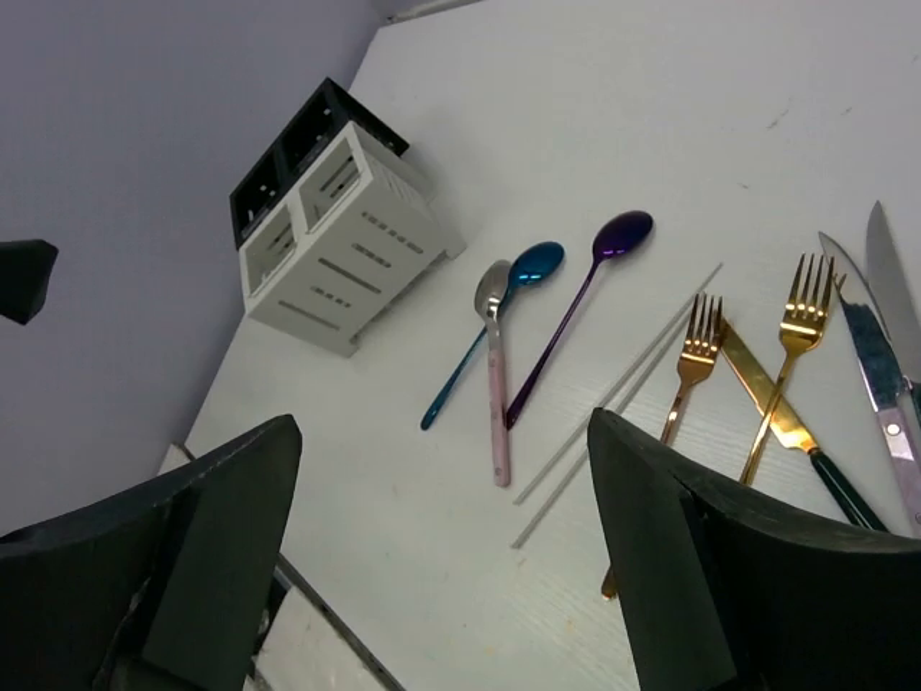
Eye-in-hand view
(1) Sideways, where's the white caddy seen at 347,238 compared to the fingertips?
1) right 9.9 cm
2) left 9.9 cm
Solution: 2
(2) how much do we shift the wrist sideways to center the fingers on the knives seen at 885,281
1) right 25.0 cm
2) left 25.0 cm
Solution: 1
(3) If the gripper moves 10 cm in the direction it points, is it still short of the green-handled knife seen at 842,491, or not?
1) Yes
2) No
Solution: 2
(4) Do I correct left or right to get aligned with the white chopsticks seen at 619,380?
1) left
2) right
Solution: 2
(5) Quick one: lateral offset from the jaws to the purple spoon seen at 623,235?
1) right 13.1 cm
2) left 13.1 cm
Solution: 1
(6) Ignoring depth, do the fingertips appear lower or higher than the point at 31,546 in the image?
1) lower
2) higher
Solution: 2
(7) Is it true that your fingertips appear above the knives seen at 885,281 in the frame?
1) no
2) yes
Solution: 1
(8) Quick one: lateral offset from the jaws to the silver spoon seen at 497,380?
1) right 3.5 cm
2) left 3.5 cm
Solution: 1
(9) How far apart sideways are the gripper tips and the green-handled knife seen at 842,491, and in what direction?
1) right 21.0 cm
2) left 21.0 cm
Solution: 1
